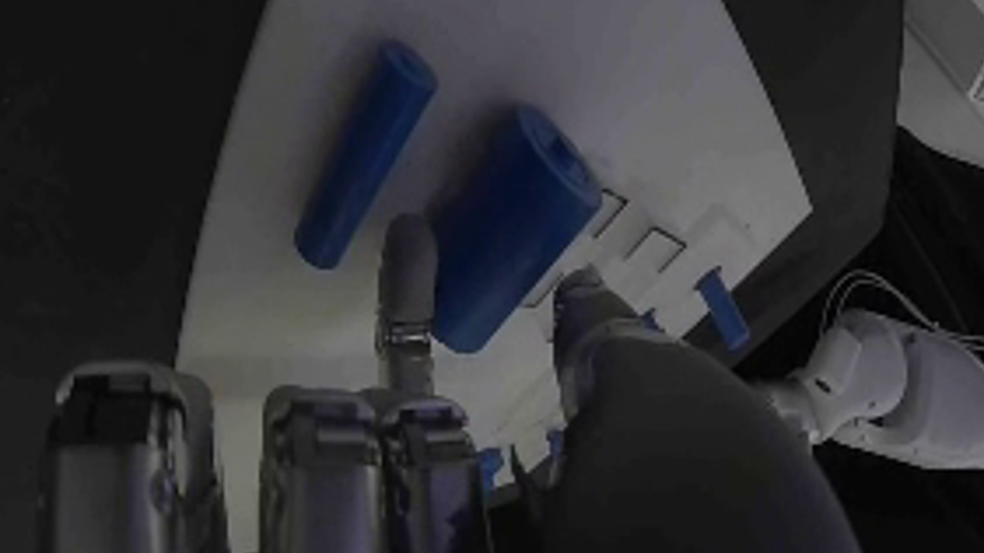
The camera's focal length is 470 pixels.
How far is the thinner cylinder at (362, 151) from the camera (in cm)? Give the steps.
Real size ≈ 4.7 cm
Edges: (306, 258), (414, 54)
Size in the image = sqrt((414 - 306)^2 + (258 - 54)^2) = 231 px
Depth = focal length * real size / size in the image = 470 * 4.7 / 231 = 9.6 cm
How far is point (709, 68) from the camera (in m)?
0.148
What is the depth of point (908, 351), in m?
0.368
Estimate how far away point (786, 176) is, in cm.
25.2
